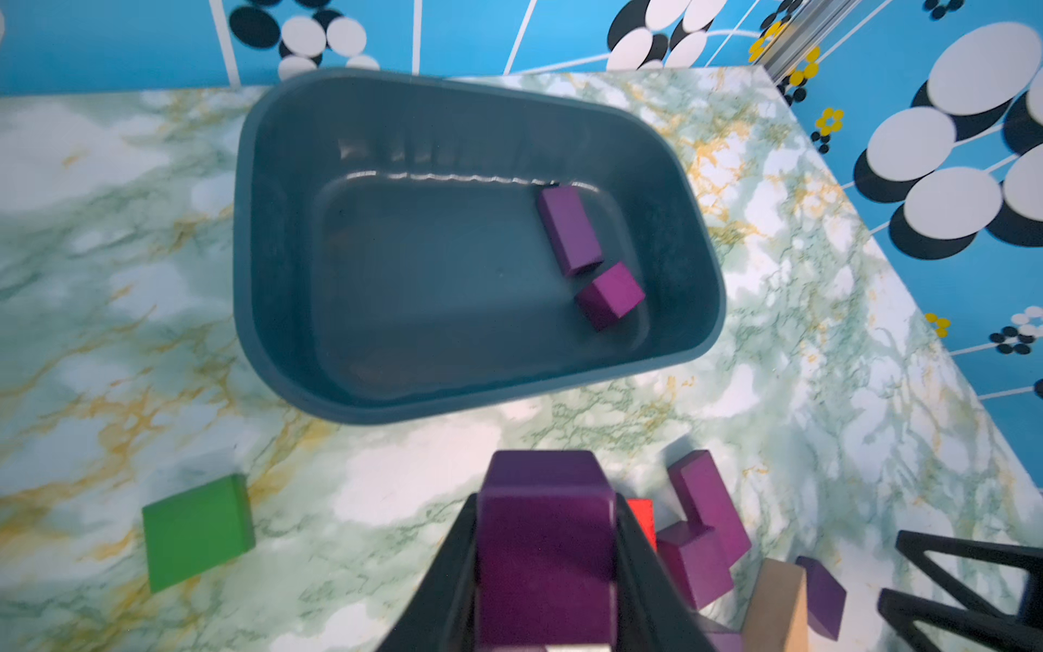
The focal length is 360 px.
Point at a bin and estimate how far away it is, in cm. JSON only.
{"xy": [270, 225], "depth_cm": 15.8}
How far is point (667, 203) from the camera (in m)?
0.258
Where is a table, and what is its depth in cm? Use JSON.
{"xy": [113, 282], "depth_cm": 17.1}
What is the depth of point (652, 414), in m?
0.255
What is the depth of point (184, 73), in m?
0.220
